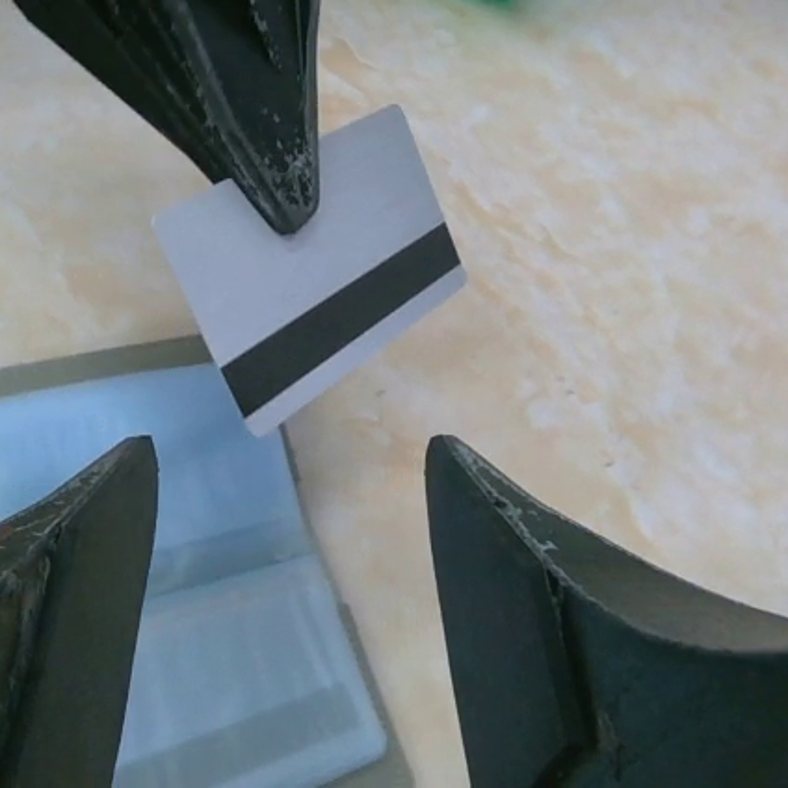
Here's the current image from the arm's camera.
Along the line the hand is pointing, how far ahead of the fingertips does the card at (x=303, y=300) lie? About 2.0 inches
